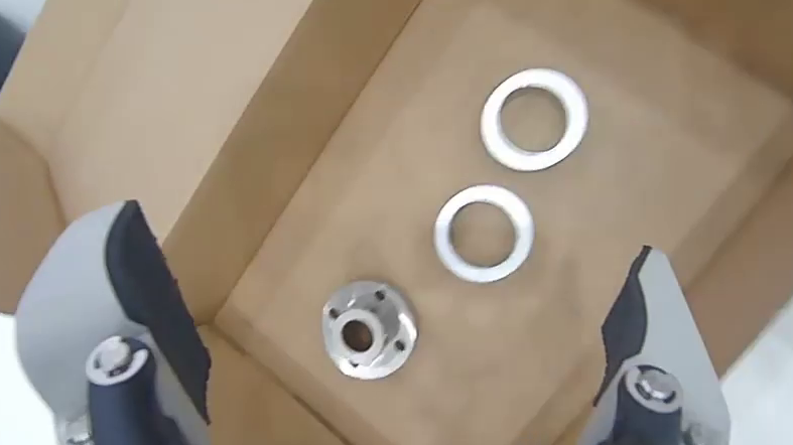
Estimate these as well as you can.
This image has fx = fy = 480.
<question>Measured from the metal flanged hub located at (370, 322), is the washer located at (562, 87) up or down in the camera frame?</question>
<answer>up</answer>
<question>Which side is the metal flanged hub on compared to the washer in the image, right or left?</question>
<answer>left</answer>
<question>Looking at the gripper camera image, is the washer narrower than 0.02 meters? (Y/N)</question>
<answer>N</answer>
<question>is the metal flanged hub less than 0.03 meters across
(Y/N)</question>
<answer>N</answer>
